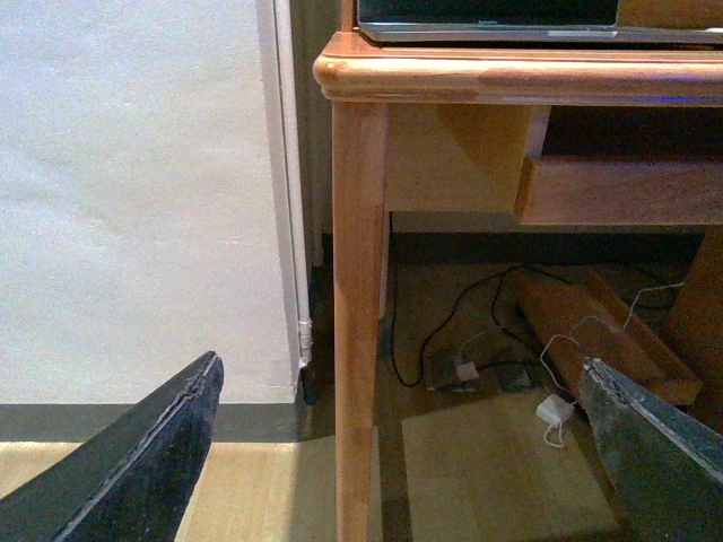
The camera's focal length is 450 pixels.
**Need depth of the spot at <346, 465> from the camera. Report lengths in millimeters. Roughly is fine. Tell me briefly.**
The depth is 495 millimetres.

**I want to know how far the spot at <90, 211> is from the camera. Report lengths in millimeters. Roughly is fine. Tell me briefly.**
Approximately 637 millimetres.

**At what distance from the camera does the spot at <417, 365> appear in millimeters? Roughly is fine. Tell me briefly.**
The spot at <417, 365> sits about 1139 millimetres away.

